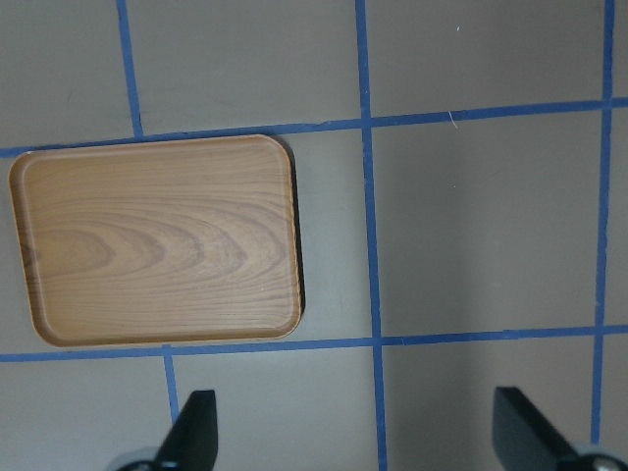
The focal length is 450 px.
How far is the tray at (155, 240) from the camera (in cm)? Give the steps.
True span ≈ 30.8 cm
Opposite edges: (21, 253), (296, 234)
Span in pixels = √((296 − 21)² + (253 − 234)²) = 276 px
Distance = focal length × true span ÷ span in pixels = 450 × 30.8 ÷ 276 = 50.2 cm
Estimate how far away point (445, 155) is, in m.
0.467
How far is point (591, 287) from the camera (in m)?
0.483
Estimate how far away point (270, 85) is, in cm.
46.4
